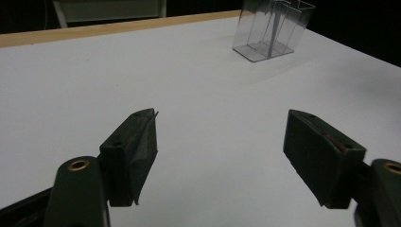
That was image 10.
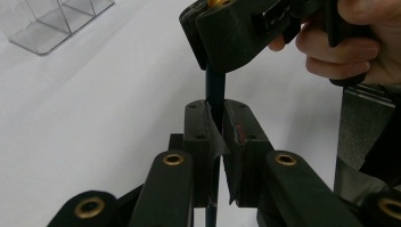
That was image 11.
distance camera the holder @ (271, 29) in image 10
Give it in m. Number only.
0.332
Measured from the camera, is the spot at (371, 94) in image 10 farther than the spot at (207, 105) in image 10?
yep
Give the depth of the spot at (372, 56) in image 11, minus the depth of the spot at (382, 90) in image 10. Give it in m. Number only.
-0.200
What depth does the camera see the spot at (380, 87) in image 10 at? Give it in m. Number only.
0.361
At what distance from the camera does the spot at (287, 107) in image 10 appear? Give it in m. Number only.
0.280
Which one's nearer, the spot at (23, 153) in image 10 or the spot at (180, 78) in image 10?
spot at (23, 153) in image 10
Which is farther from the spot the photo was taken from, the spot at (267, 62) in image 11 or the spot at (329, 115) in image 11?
spot at (267, 62) in image 11
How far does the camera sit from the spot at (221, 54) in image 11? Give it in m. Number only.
0.091
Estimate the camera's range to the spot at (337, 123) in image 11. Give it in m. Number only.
0.238
